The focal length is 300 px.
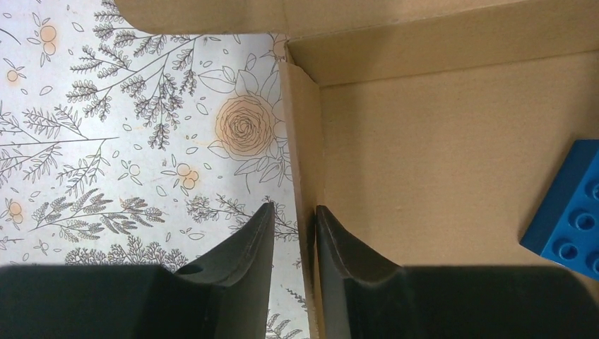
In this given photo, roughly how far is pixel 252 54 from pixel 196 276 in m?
0.155

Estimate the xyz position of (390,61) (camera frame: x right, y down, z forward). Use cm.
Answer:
(4.4, -5.5, 15.0)

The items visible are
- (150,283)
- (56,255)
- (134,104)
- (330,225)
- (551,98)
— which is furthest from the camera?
(56,255)

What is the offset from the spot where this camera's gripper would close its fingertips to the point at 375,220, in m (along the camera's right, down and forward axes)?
(0.047, 0.010, 0.035)

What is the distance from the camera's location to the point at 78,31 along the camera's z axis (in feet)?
0.677

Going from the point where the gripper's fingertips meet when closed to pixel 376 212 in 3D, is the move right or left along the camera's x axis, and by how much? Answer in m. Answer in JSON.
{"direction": "right", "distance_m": 0.048}

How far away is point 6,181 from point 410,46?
292mm

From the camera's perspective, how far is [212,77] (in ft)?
0.634

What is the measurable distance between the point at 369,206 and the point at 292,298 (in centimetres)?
7.8

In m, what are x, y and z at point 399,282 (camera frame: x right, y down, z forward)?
(0.012, 0.014, 0.038)

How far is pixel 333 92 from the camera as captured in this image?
0.179 metres

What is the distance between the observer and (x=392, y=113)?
0.580ft

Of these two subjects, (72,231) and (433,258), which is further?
(72,231)

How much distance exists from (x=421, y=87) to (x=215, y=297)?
16.5cm

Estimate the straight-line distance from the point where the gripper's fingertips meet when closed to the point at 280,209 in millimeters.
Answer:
45

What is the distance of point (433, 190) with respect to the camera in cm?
17.7

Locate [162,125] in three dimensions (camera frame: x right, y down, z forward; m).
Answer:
(-0.093, -0.032, 0.202)

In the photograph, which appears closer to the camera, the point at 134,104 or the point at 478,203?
the point at 478,203

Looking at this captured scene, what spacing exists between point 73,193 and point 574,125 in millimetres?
320

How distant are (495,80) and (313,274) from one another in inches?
5.67

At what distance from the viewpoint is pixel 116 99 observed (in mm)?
206

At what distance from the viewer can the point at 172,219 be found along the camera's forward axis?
0.206 meters

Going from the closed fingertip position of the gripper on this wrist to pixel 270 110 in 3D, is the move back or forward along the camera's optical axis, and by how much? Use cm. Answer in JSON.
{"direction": "forward", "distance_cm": 4.0}

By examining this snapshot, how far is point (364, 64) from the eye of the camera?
0.499ft

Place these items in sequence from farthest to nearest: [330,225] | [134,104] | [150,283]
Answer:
1. [134,104]
2. [330,225]
3. [150,283]

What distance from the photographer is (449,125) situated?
0.173m

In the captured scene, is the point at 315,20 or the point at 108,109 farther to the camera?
the point at 108,109
